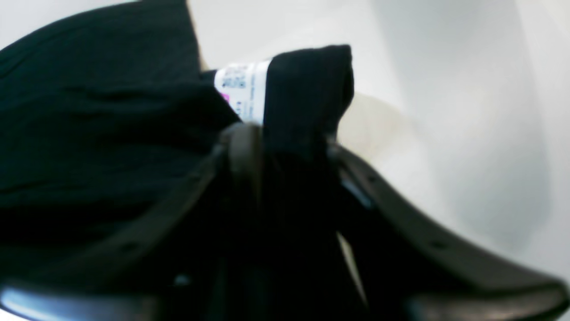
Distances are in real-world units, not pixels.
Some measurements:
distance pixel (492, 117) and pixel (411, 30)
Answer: It comes to 0.081 m.
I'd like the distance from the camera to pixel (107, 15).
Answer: Approximately 0.173 m.
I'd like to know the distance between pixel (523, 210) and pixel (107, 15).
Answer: Estimated: 0.286 m.
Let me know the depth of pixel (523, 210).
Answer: 0.124 m, roughly.
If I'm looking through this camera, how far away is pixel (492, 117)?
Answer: About 0.146 m from the camera.
